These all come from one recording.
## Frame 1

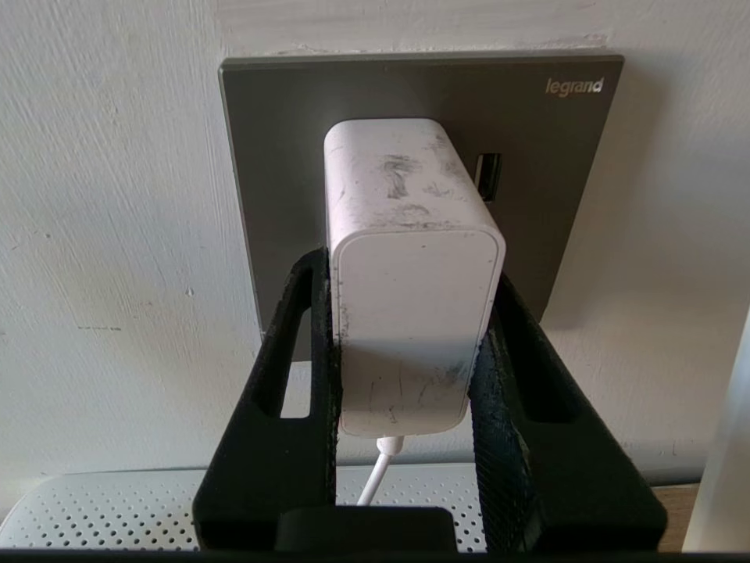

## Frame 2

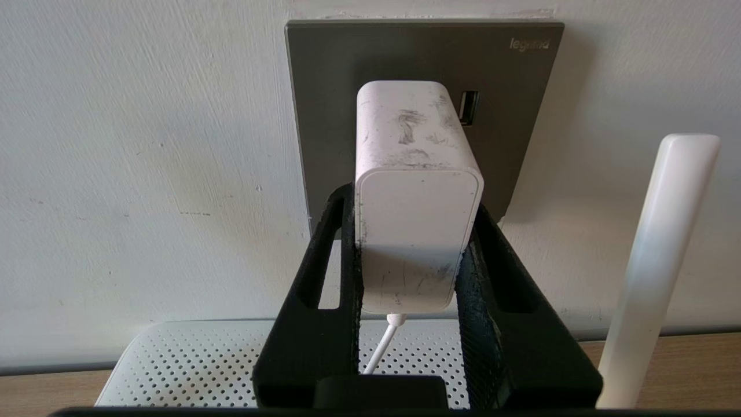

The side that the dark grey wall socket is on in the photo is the right.
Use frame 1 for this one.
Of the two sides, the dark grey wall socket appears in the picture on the right.
